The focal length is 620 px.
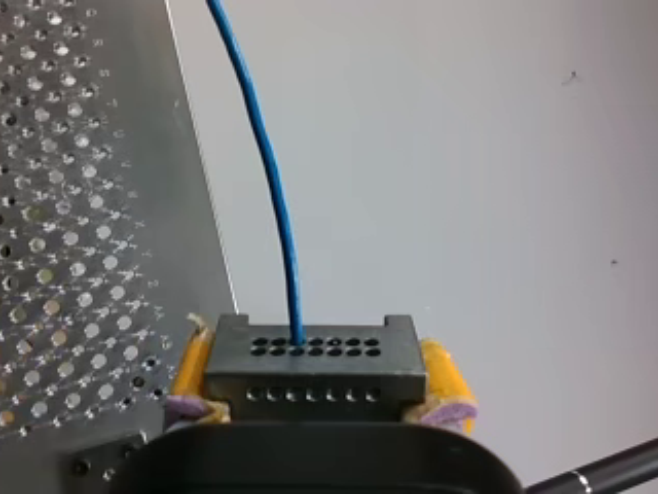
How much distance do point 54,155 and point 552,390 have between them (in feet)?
3.43

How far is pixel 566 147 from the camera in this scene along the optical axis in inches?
48.54

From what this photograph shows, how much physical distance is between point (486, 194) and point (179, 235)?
858 mm

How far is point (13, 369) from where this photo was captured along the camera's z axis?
37.6 centimetres

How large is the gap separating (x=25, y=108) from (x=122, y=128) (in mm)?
59

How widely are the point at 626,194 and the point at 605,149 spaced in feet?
0.33

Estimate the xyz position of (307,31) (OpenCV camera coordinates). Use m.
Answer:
(-0.038, -0.371, 1.083)

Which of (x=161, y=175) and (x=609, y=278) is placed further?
(x=609, y=278)

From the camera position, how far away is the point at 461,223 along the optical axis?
3.766ft

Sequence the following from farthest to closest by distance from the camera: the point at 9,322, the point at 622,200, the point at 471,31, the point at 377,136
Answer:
the point at 622,200 → the point at 471,31 → the point at 377,136 → the point at 9,322

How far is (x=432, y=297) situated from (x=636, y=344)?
17.84 inches

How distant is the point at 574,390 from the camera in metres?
1.20

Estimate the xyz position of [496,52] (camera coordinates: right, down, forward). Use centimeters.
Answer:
(31.7, -36.8, 120.1)

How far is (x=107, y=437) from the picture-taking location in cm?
38.9

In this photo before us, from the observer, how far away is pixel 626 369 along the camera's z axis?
1.24m

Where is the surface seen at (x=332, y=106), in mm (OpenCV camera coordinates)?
(5, -245, 1085)

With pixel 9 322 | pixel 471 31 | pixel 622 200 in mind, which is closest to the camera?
pixel 9 322

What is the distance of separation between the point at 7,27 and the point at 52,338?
198 millimetres

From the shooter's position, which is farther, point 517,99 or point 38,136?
point 517,99

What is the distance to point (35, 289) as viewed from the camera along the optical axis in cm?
38.3

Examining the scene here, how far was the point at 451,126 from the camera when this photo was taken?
1159mm

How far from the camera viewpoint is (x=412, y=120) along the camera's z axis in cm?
113.2
